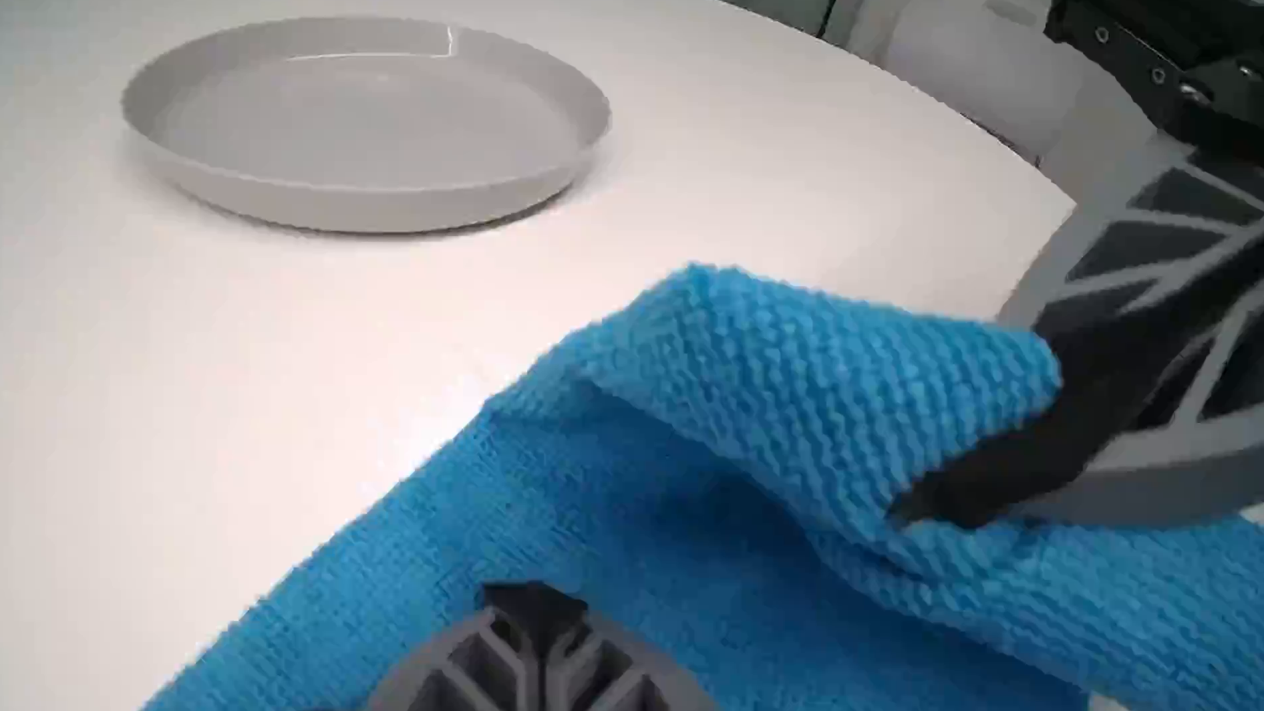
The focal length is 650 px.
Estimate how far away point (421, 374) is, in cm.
16.3
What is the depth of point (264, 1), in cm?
37.6
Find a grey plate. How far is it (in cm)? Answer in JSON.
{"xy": [337, 123], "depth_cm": 25.2}
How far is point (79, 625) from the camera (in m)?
0.106
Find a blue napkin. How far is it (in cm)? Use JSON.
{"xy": [949, 703], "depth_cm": 11.7}
